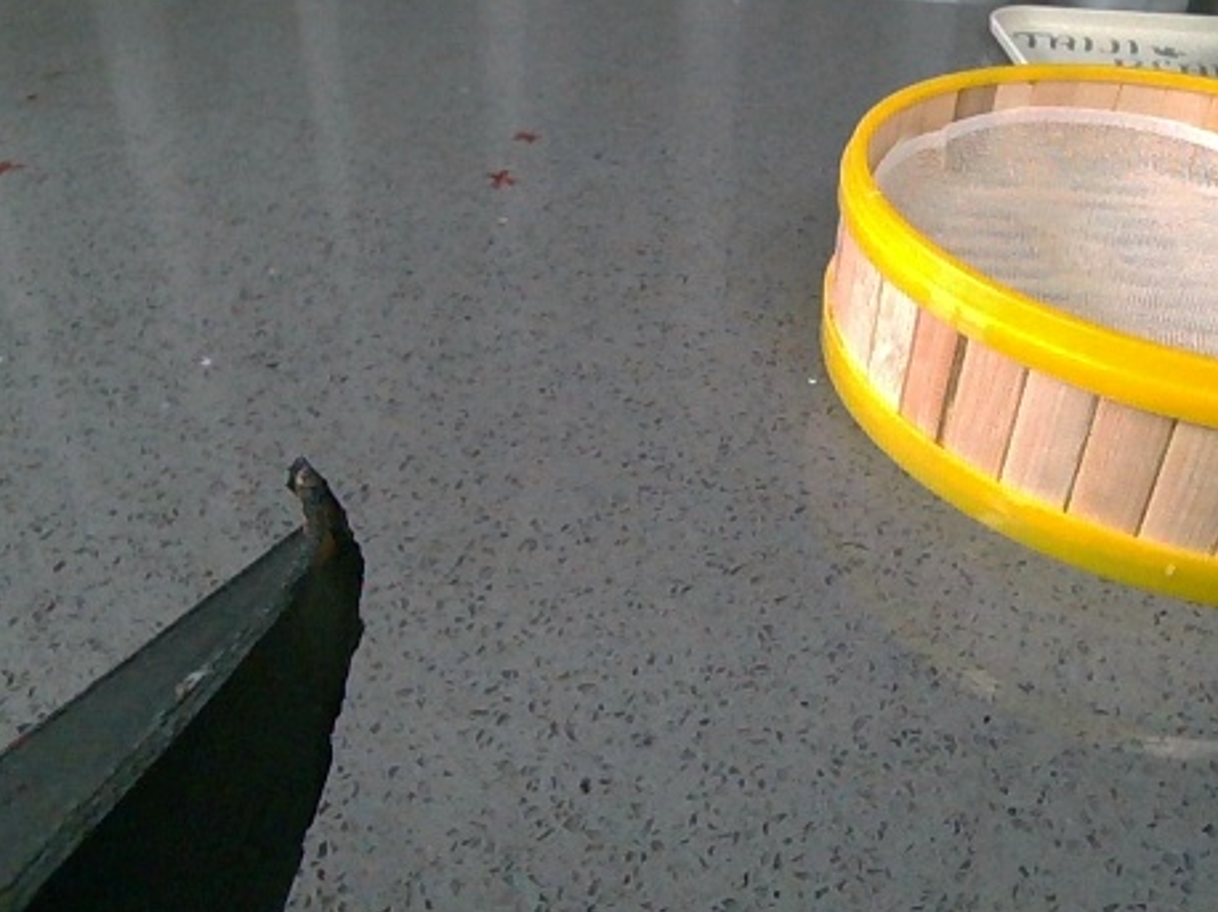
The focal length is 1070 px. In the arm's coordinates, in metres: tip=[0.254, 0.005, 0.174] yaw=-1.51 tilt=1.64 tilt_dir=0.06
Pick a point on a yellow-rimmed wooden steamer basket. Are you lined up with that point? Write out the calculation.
Yellow-rimmed wooden steamer basket: pixel (1110, 442)
Going straight down, the gripper lands: below the image
Error right in the image ≈ 0.092 m
Error up in the image ≈ 0.136 m
Image right, in the arm's axes = (cos(yaw), sin(yaw)) = (cos(-1.51), sin(-1.51)) = (0.061, -0.998)
Image up, in the arm's axes = (-sin(yaw), cos(yaw)) = (0.998, 0.061)
Move = error right × image right + error up × image up = 0.092 × (0.061, -0.998) + 0.136 × (0.998, 0.061) = (0.141, -0.084) m
New position = tip + move = (0.254, 0.005) + (0.141, -0.084) = (0.395, -0.079) m
Length of the move = √(0.141² + (-0.084)²) = 0.164 m
Lined up (within 0.02 m)? 0.164 ≥ 0.02, so no
